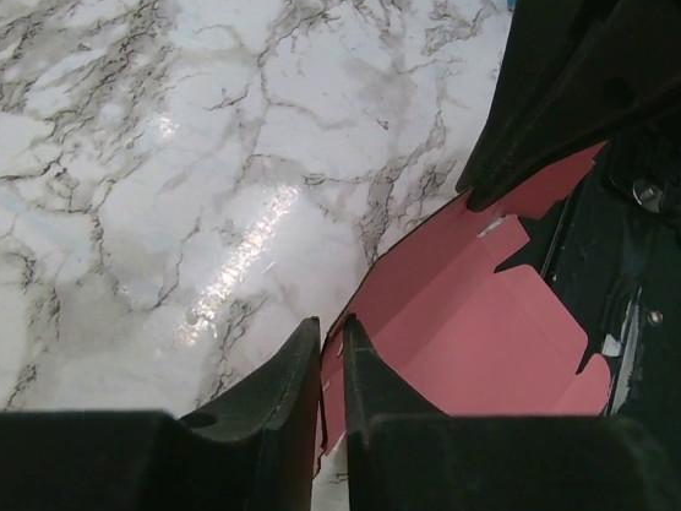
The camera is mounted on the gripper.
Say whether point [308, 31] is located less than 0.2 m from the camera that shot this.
No
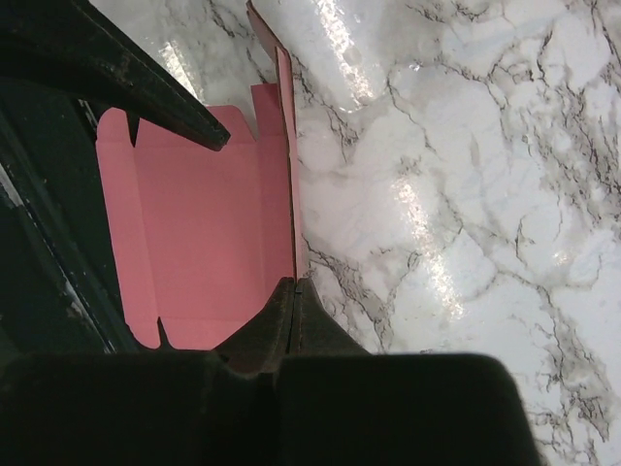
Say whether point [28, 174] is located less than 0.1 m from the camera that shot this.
No
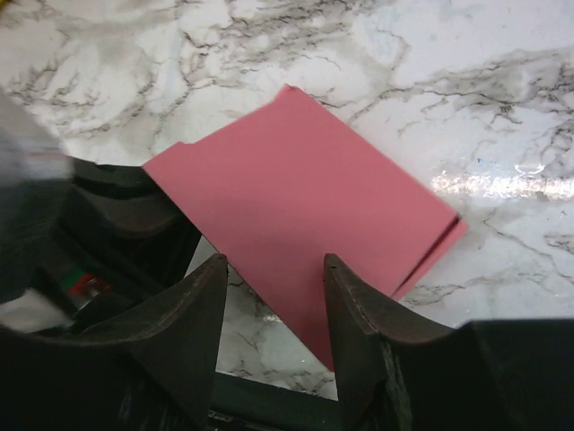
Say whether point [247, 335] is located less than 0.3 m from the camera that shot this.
Yes
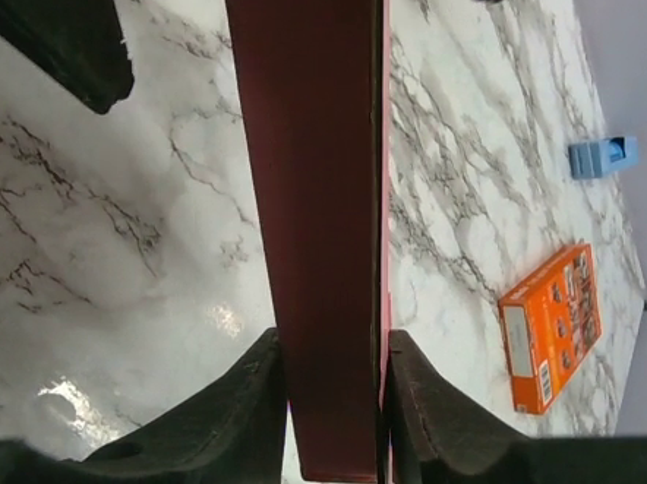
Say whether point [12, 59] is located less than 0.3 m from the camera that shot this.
Yes
